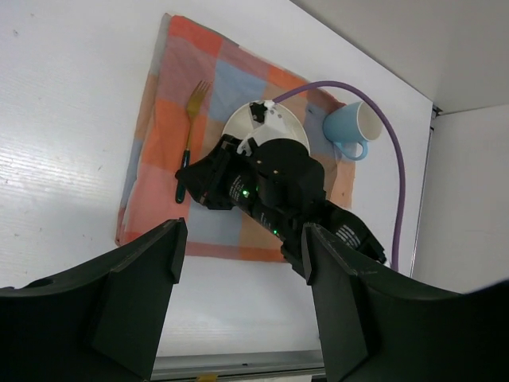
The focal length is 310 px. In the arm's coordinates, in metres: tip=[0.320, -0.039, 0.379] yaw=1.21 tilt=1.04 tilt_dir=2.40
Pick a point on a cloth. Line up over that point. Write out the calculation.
Cloth: at (192, 53)
Where the gripper would land: (116, 213)
Error right in the image ≈ 0.102 m
Error up in the image ≈ 0.259 m
Image right, in the arm's axes = (cos(yaw), sin(yaw)) = (cos(1.21), sin(1.21)) = (0.353, 0.936)
Image up, in the arm's axes = (-sin(yaw), cos(yaw)) = (-0.936, 0.353)
Move = error right × image right + error up × image up = 0.102 × (0.353, 0.936) + 0.259 × (-0.936, 0.353) = (-0.206, 0.187) m
New position = tip + move = (0.320, -0.039) + (-0.206, 0.187) = (0.114, 0.148) m
Length of the move = √((-0.206)² + 0.187²) = 0.278 m
Lined up before the move (within 0.02 m)? 0.278 ≥ 0.02, so no
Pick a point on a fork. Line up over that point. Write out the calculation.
Fork: at (199, 95)
Where the gripper would land: (116, 213)
Error right in the image ≈ 0.118 m
Error up in the image ≈ 0.194 m
Image right, in the arm's axes = (cos(yaw), sin(yaw)) = (cos(1.21), sin(1.21)) = (0.353, 0.936)
Image up, in the arm's axes = (-sin(yaw), cos(yaw)) = (-0.936, 0.353)
Move = error right × image right + error up × image up = 0.118 × (0.353, 0.936) + 0.194 × (-0.936, 0.353) = (-0.140, 0.179) m
New position = tip + move = (0.320, -0.039) + (-0.140, 0.179) = (0.180, 0.140) m
Length of the move = √((-0.140)² + 0.179²) = 0.227 m
Lined up before the move (within 0.02 m)? 0.227 ≥ 0.02, so no
